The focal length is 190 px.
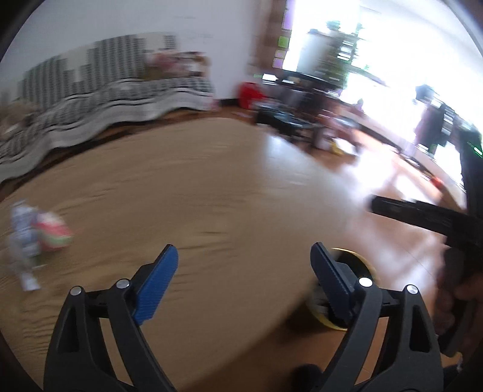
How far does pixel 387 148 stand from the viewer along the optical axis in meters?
2.372

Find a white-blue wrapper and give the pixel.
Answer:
[22,241]

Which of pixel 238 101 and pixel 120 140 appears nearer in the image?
pixel 120 140

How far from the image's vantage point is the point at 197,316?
0.537 ft

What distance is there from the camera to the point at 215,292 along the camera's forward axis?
0.189 metres

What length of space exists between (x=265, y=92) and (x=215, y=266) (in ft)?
9.237

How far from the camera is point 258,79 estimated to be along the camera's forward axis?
90.24 inches

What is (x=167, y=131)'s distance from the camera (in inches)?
18.52

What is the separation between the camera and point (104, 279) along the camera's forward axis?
16.7cm

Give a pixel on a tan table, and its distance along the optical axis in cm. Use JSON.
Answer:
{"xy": [196, 180], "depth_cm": 32.8}

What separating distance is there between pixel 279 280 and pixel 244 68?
2551 mm

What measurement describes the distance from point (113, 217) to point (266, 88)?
9.183 ft

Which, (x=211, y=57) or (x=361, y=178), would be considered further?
(x=211, y=57)

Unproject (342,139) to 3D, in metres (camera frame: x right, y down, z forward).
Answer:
(1.045, -0.592, 1.654)

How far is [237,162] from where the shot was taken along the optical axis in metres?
0.388

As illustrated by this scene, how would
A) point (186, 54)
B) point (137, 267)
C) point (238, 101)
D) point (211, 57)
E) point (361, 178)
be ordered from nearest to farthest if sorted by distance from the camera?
1. point (137, 267)
2. point (186, 54)
3. point (361, 178)
4. point (211, 57)
5. point (238, 101)

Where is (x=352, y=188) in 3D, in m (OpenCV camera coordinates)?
(0.835, -0.060, 1.215)

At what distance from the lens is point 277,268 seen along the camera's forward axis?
222mm

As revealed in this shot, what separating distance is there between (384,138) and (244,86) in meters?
2.530
